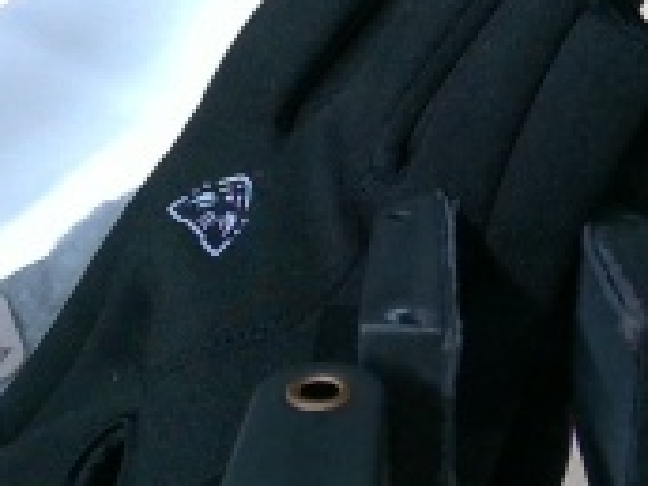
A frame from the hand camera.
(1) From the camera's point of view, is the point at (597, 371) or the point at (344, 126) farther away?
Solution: The point at (344, 126)
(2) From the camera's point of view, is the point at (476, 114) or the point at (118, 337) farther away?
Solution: The point at (118, 337)
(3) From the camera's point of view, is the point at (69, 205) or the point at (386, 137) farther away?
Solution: The point at (69, 205)
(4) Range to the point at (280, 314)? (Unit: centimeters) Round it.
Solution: 11 cm
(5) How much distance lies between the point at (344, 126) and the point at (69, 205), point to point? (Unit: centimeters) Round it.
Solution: 33 cm
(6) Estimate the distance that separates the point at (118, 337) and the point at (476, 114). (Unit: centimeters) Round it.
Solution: 6 cm
